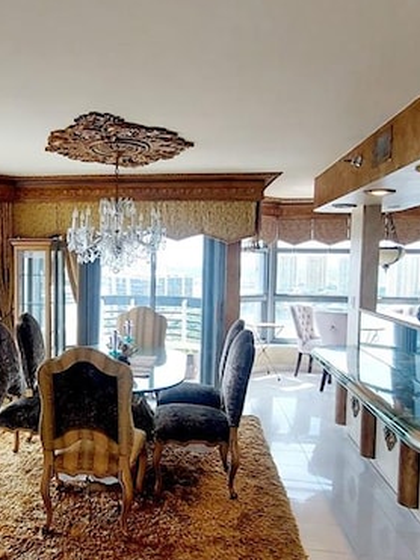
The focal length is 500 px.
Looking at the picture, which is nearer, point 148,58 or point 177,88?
point 148,58

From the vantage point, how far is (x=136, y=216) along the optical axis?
5.67m

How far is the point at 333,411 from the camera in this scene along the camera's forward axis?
19.2 feet

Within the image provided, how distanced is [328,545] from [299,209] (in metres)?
5.40

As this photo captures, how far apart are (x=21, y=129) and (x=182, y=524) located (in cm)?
284

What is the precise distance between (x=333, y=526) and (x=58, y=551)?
1.69m

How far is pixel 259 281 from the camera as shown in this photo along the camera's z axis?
319 inches

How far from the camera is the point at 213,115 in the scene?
10.5 feet

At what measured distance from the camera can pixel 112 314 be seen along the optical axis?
624 centimetres

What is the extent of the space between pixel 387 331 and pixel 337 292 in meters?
3.41

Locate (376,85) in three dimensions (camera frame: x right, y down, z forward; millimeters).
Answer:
(792, -982, 2691)

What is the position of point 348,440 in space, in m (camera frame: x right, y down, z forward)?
(1.20, 1.48, 5.00)

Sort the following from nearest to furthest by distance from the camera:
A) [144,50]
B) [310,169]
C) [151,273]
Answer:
[144,50] < [310,169] < [151,273]

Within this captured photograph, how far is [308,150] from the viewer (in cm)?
429

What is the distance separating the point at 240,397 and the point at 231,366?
0.79 ft

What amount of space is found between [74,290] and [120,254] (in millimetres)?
1800

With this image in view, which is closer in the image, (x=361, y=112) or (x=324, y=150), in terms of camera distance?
(x=361, y=112)

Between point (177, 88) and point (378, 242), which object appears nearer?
point (177, 88)

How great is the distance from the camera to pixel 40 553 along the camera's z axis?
8.57ft

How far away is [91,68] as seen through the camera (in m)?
2.32

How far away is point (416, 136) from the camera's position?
287cm

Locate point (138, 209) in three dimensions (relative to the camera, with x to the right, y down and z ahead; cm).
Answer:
(-88, -82, 565)

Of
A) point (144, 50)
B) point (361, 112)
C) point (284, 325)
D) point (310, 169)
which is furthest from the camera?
point (284, 325)
